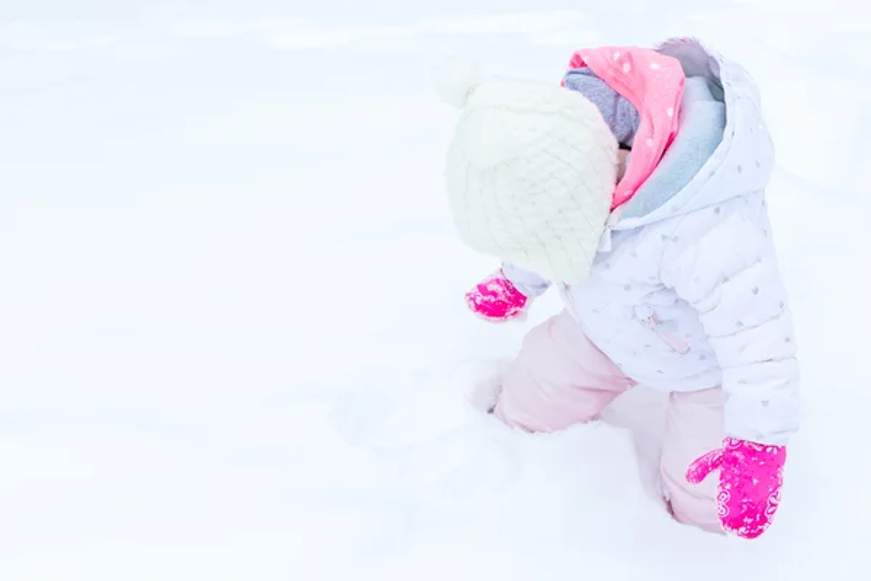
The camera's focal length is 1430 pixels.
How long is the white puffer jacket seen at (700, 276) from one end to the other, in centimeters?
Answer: Roughly 42 centimetres
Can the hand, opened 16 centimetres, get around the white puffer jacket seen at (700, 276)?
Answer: No
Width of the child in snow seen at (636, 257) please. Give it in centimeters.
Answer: Roughly 32 centimetres
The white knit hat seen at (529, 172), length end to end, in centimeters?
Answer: Roughly 25 centimetres
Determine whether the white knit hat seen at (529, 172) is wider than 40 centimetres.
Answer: No
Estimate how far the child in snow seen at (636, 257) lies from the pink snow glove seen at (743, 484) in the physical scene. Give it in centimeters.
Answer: Roughly 28 centimetres
